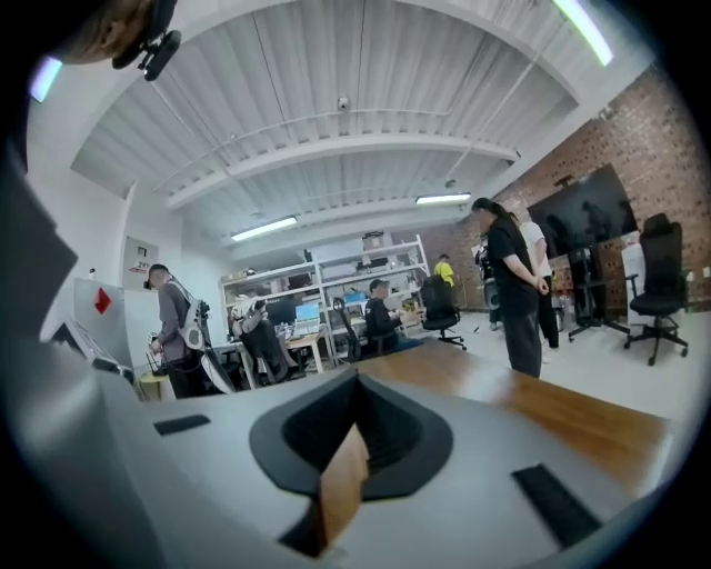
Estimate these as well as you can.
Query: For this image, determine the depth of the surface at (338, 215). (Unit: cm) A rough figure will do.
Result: 319 centimetres
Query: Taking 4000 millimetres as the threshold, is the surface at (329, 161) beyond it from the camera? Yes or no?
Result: no
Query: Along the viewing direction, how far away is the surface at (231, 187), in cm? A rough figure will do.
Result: 189 centimetres
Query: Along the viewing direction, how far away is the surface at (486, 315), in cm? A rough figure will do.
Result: 333 centimetres
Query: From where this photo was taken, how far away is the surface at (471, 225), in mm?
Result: 3616 millimetres
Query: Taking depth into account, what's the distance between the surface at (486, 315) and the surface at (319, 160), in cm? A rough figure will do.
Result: 451 centimetres
